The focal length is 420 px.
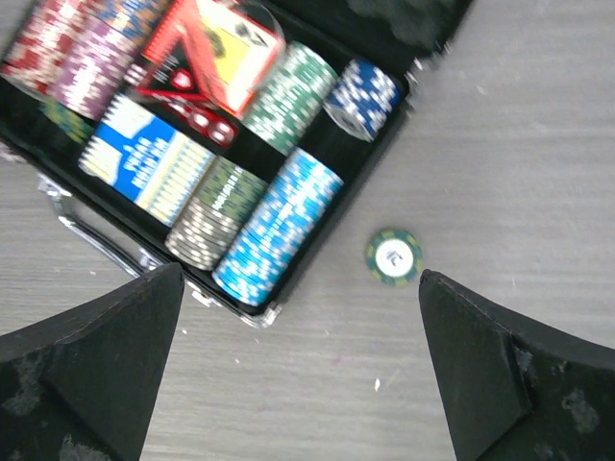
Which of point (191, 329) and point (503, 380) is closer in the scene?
point (503, 380)

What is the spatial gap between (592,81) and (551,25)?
0.164 ft

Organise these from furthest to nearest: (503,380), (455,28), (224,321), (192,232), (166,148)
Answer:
1. (224,321)
2. (166,148)
3. (192,232)
4. (455,28)
5. (503,380)

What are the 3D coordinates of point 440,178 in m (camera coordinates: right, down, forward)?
(0.099, -0.039, 0.310)

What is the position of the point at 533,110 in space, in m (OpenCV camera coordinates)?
(0.165, -0.087, 0.301)

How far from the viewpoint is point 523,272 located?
301mm

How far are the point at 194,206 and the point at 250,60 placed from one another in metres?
0.11

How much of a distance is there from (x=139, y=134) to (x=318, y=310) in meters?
0.19

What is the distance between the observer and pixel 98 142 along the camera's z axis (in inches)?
12.59

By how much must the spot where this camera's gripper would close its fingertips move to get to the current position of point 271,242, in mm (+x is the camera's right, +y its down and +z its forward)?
(-21, -9, 131)

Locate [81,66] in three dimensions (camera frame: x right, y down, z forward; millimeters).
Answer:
(-166, -120, 302)

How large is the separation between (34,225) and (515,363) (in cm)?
39.6

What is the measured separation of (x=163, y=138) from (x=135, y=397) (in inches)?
9.35

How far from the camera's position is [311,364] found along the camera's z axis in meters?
0.32

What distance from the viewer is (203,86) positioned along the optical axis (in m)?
0.30

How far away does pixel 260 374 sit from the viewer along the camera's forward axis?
1.079 feet

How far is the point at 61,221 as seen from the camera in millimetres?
350

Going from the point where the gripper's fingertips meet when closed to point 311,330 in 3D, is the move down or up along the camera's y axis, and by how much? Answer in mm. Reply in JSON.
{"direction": "down", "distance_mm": 61}

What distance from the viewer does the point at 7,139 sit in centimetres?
32.5

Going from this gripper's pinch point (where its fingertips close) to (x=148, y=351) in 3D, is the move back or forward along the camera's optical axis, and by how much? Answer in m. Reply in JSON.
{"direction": "back", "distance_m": 0.028}

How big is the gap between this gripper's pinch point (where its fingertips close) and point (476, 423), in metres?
0.07

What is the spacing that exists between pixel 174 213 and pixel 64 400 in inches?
9.51

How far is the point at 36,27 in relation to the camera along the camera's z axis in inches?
12.10

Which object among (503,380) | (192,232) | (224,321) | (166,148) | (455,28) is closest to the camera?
(503,380)

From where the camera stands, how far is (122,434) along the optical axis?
105 mm

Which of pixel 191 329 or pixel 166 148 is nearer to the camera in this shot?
pixel 166 148

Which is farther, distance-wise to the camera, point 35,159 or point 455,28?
point 35,159
